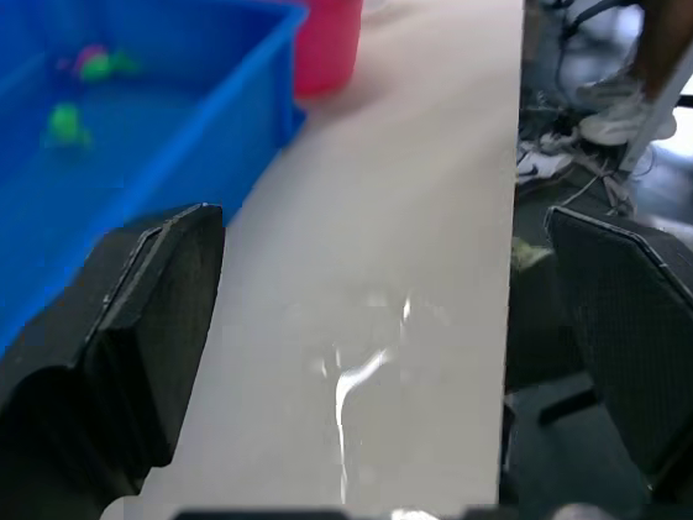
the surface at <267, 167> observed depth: 32.8 cm
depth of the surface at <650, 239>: 7.2 cm
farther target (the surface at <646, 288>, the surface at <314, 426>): the surface at <314, 426>
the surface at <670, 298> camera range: 6.4 cm
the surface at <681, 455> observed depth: 6.3 cm
